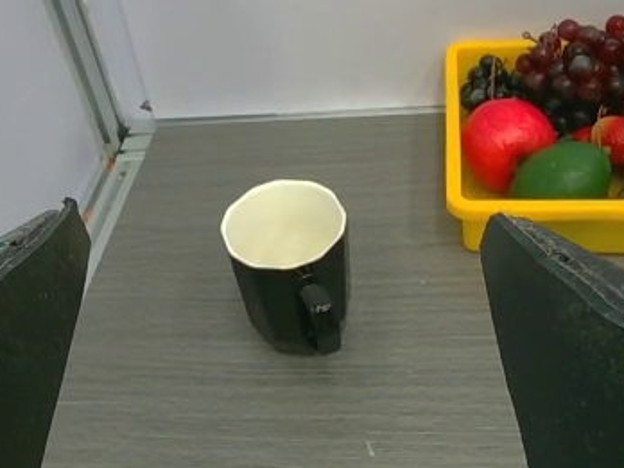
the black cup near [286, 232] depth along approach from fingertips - 196 millimeters
